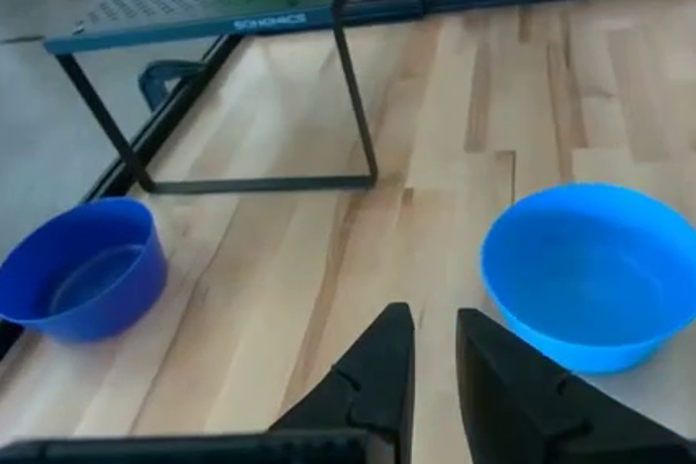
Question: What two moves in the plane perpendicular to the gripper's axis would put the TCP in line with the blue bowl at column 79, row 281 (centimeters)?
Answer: Left 26.0 centimeters / down 12.2 centimeters.

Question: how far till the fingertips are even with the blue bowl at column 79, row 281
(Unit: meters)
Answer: Around 0.286 meters.

